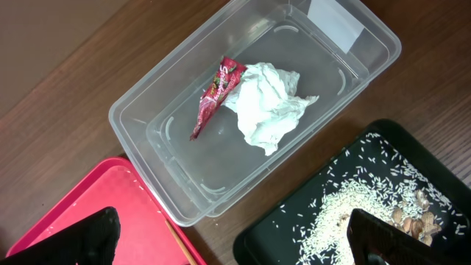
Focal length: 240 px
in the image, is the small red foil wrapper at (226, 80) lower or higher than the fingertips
higher

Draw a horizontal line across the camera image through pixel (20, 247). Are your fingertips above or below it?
above

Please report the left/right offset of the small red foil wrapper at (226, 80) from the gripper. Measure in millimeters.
13 millimeters left

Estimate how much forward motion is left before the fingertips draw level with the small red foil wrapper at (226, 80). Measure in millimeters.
around 283 millimeters

